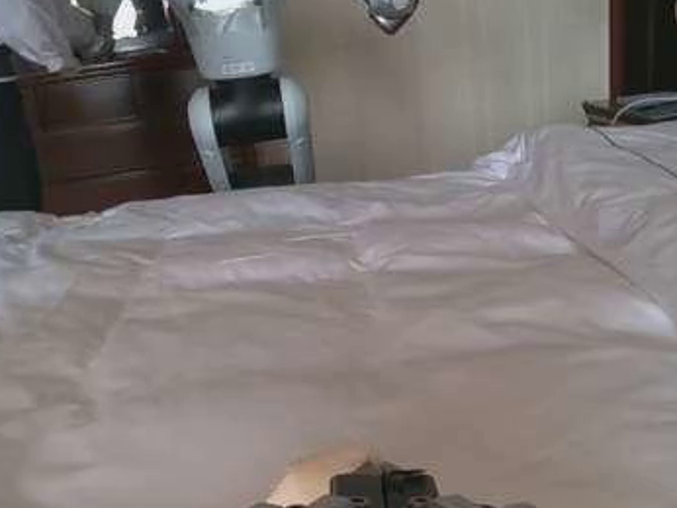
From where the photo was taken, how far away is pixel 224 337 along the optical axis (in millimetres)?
766

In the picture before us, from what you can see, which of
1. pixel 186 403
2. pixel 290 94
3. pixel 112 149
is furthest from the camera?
pixel 112 149

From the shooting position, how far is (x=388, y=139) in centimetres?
348.5

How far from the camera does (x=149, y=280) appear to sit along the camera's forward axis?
100.5 cm

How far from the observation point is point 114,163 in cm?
294.4

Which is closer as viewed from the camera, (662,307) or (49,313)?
(662,307)

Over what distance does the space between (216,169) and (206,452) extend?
1446 mm

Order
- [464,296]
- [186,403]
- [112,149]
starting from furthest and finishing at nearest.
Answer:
[112,149] > [464,296] > [186,403]

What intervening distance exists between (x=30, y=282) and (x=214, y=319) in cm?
37.0

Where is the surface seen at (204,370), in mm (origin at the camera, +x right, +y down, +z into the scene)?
(-120, 105, 681)

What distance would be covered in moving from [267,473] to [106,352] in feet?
1.018

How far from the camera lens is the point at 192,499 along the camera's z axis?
19.61 inches

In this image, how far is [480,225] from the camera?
1050 mm

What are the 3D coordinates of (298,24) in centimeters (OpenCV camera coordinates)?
(-17.1, -97.2, 333.3)

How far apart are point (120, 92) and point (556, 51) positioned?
6.098 feet

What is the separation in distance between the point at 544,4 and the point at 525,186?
232.0 centimetres

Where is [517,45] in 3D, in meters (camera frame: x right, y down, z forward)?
(0.778, -0.902, 3.401)

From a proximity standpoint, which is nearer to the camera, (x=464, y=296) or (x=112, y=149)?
(x=464, y=296)

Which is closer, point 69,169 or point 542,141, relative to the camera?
point 542,141

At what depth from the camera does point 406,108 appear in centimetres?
345.1

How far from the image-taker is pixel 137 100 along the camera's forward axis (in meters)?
2.894

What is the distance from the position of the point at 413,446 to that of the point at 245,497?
0.388 ft

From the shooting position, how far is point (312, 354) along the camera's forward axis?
693 mm
